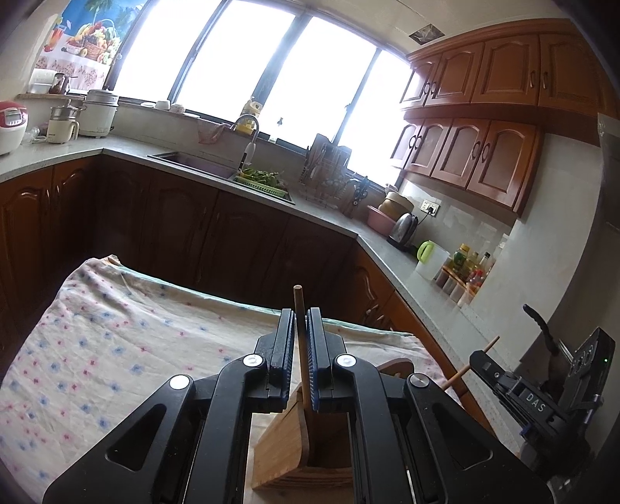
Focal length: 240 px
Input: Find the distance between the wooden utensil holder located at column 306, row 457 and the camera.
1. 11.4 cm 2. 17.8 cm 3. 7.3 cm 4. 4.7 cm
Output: 1
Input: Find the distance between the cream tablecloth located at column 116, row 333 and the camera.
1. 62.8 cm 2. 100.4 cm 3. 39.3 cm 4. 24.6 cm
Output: 4
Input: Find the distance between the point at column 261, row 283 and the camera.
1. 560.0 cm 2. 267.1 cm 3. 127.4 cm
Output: 3
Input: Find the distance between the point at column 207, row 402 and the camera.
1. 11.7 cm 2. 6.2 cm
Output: 2
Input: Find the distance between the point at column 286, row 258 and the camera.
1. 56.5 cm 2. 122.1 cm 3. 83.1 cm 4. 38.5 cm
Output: 2
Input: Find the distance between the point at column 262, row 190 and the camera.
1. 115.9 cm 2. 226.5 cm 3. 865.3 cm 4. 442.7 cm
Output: 1
